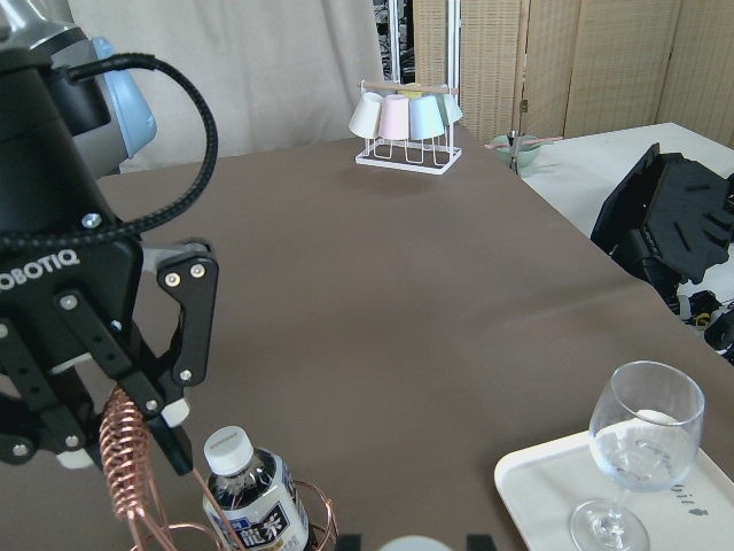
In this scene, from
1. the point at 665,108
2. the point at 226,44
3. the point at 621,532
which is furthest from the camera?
the point at 665,108

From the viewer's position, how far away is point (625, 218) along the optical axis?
918 mm

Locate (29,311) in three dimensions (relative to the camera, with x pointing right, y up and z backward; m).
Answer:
(-0.129, -0.014, -0.201)

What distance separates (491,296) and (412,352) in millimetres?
173

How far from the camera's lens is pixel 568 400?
640mm

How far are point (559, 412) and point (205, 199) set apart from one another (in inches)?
34.84

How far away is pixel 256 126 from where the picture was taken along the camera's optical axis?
1960 millimetres

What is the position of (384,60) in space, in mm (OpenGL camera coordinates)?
(61, 799, -1986)

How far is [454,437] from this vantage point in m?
0.61

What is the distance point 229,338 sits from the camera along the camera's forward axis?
2.589ft

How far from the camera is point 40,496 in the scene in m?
0.59

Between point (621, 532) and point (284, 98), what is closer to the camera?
point (621, 532)

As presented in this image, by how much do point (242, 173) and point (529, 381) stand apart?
2.932 ft

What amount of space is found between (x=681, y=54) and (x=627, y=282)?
5.836 ft

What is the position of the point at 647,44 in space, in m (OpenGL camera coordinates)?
(1.096, 0.902, -2.077)

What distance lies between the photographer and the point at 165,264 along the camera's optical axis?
21.2 cm

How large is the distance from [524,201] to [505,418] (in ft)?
1.83

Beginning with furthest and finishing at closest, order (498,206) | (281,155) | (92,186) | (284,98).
(284,98) > (281,155) > (498,206) > (92,186)

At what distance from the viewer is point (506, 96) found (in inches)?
74.14

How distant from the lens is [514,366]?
69.3 cm

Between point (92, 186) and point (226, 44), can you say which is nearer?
point (92, 186)

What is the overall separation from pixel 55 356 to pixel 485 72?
6.187ft

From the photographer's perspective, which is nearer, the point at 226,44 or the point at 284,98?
the point at 226,44
